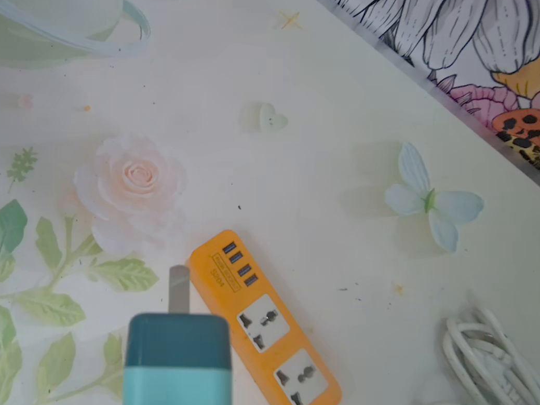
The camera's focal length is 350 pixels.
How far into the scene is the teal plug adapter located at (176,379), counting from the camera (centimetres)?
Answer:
Maybe 8.1 centimetres.
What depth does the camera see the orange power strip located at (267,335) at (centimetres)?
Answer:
The depth is 28.9 centimetres.
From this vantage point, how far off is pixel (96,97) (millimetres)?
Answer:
I'd estimate 339 millimetres.
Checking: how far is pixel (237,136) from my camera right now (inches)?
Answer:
Pixel (237,136) sits about 15.1 inches away.
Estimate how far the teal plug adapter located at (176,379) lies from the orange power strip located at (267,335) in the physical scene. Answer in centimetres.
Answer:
Straight line: 21.7 centimetres.
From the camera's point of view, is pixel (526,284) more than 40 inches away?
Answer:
No
